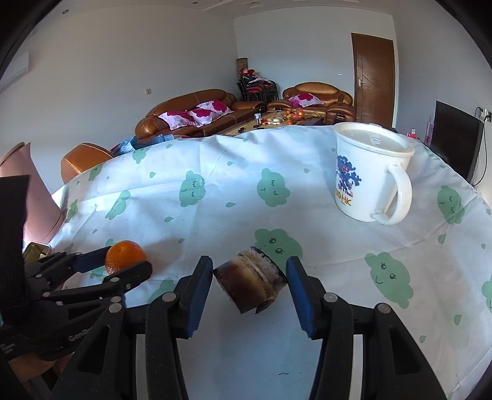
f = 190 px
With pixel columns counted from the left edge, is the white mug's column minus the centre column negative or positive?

positive

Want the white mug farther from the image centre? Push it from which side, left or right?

left

